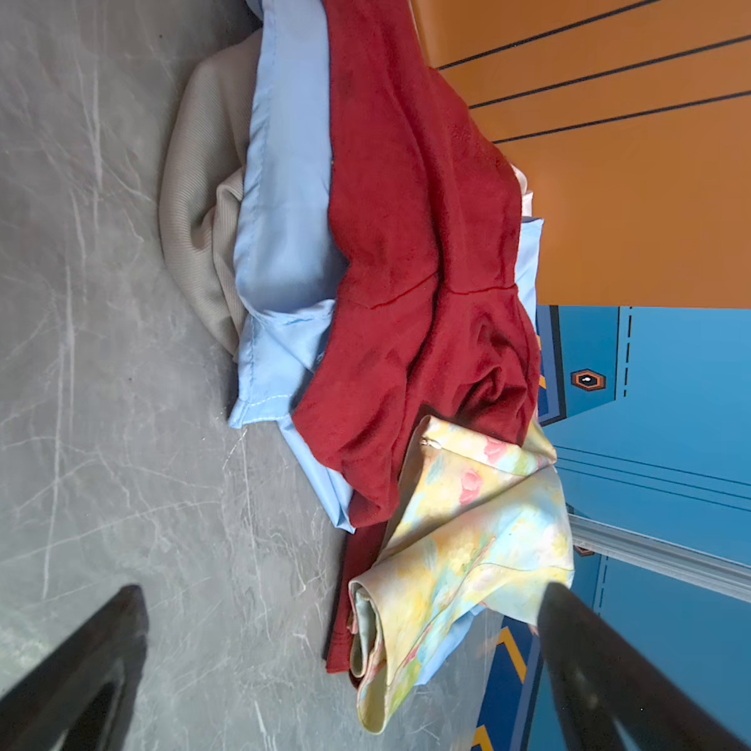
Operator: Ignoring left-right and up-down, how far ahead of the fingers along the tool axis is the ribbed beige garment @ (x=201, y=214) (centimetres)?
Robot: 13.0 cm
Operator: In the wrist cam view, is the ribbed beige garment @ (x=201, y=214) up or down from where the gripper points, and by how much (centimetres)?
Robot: up: 6.2 cm
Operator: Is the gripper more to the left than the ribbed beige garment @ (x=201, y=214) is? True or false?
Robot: false
